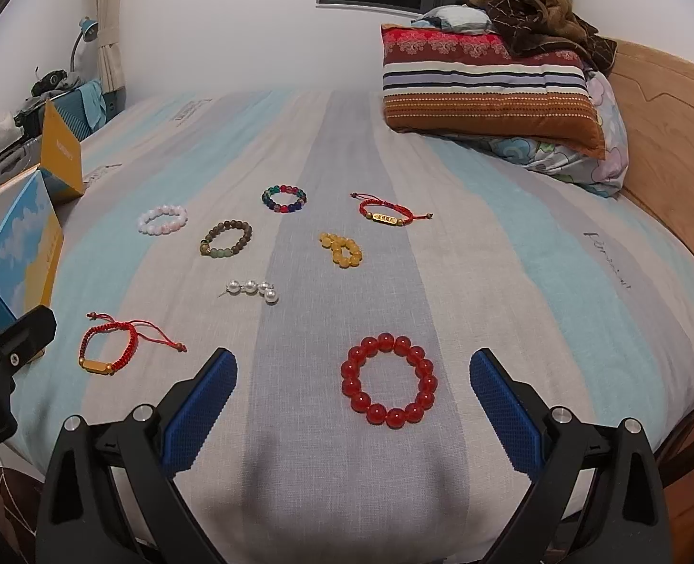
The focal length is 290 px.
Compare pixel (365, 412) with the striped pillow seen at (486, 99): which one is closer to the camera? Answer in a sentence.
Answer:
Pixel (365, 412) is the nearer one.
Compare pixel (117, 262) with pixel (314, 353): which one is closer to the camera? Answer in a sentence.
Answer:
Pixel (314, 353) is the nearer one.
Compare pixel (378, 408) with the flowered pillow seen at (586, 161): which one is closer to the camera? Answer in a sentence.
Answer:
Pixel (378, 408) is the nearer one.
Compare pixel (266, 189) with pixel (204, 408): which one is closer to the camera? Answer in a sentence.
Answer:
Pixel (204, 408) is the nearer one.
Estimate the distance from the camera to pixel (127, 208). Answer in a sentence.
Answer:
It's 352 mm away.
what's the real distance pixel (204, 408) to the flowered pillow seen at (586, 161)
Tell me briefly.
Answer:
Looks like 904 mm.
